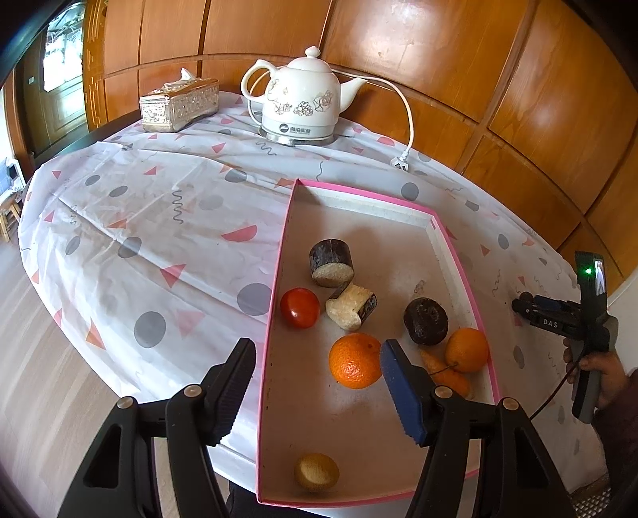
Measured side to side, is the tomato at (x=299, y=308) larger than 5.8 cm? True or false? False.
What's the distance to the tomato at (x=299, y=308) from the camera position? 17.1 cm.
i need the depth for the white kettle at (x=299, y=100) 33.0 cm.
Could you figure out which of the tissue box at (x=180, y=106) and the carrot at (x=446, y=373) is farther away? The tissue box.
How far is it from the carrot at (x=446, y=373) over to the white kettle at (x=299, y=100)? 42.8 cm.
